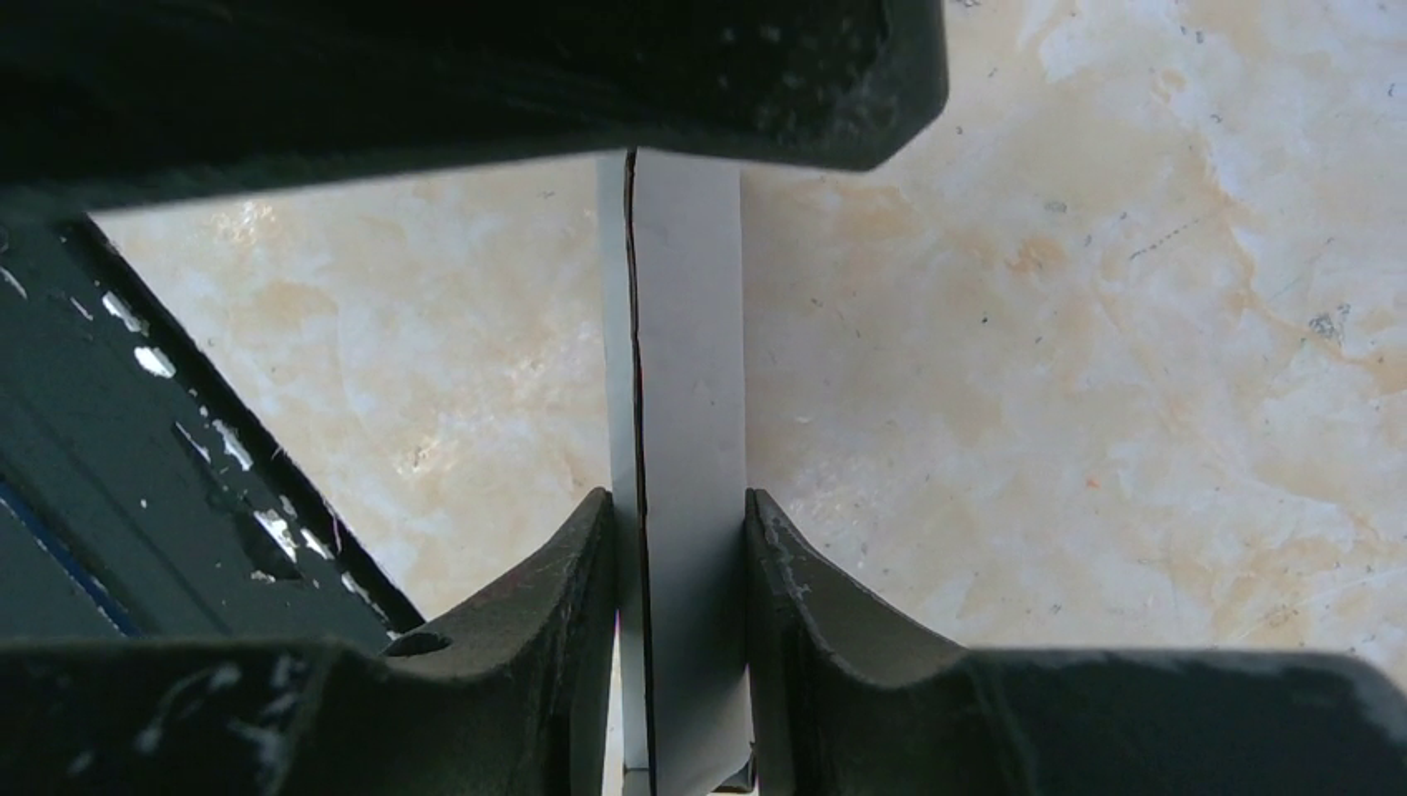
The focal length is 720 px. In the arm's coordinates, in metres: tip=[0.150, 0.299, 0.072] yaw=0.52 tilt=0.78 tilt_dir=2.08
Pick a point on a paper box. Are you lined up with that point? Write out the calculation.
Paper box: pixel (689, 365)
Where the gripper would land, going straight down: (684, 501)
Error right in the image ≈ 0.000 m
Error up in the image ≈ 0.029 m
Image right, in the arm's axes = (cos(yaw), sin(yaw)) = (cos(0.52), sin(0.52)) = (0.868, 0.497)
Image up, in the arm's axes = (-sin(yaw), cos(yaw)) = (-0.497, 0.868)
Move = error right × image right + error up × image up = 0.000 × (0.868, 0.497) + 0.029 × (-0.497, 0.868) = (-0.014, 0.025) m
New position = tip + move = (0.150, 0.299) + (-0.014, 0.025) = (0.136, 0.324) m
Length of the move = √((-0.014)² + 0.025²) = 0.029 m
Lined up (within 0.02 m)? 0.029 ≥ 0.02, so no
